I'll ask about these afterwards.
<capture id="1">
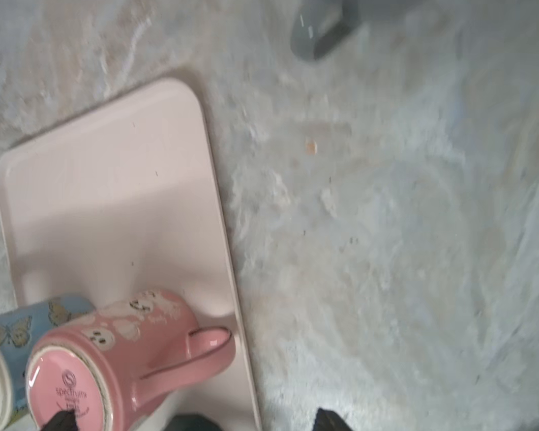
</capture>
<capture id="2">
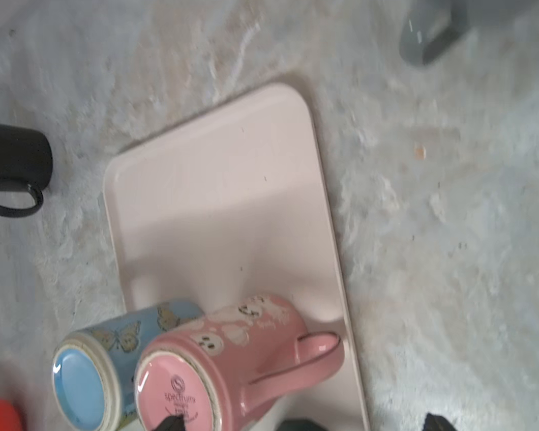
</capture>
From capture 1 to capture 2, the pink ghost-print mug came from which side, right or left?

Left

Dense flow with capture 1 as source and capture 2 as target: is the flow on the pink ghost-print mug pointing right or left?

Right

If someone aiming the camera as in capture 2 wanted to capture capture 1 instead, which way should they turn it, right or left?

Right

